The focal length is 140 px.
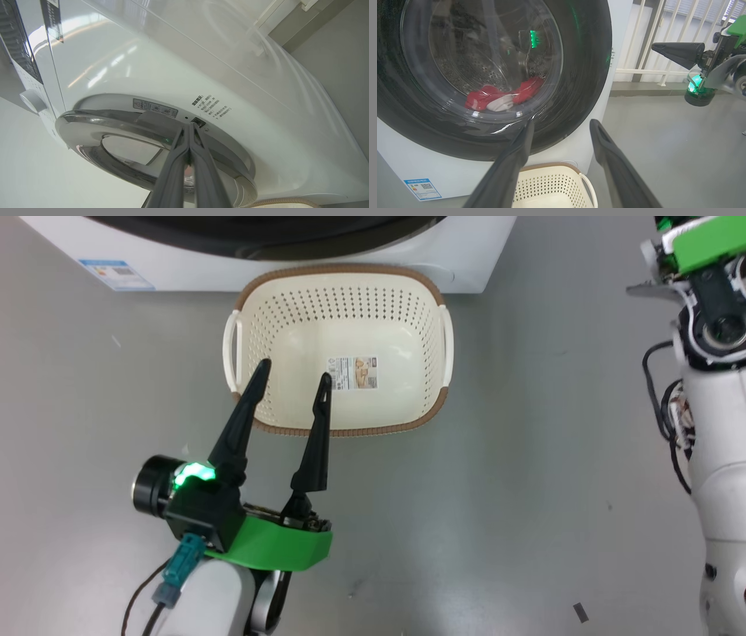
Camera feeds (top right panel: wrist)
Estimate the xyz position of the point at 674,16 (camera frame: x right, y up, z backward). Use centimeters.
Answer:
(91.0, 66.7, -107.8)

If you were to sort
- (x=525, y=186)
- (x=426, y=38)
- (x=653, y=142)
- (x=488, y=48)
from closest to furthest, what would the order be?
1. (x=426, y=38)
2. (x=488, y=48)
3. (x=525, y=186)
4. (x=653, y=142)

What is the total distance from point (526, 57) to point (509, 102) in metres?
0.14

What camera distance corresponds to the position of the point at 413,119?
27.6 cm

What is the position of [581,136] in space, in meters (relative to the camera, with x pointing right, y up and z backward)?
(0.069, -0.118, -0.455)

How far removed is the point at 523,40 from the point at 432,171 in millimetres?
451

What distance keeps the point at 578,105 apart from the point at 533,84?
0.507ft

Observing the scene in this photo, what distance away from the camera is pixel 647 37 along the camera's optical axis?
3.771ft

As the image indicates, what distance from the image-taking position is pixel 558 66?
13.38 inches

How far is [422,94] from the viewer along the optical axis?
28.6cm

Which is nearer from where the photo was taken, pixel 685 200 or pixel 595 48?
pixel 595 48

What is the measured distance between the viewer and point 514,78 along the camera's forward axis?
0.41 meters

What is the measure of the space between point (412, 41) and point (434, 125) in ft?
0.57

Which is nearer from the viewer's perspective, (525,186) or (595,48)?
(595,48)

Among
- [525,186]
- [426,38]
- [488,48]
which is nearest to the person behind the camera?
[426,38]

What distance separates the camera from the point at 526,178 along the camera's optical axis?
45.5 centimetres

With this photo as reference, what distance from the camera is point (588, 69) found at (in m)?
0.30

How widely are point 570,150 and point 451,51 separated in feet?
1.43

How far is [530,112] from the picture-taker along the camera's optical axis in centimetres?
39.3

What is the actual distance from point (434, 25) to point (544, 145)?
0.36 meters

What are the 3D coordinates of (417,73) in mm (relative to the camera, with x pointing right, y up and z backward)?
(-294, 53, -276)

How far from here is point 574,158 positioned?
49.8cm
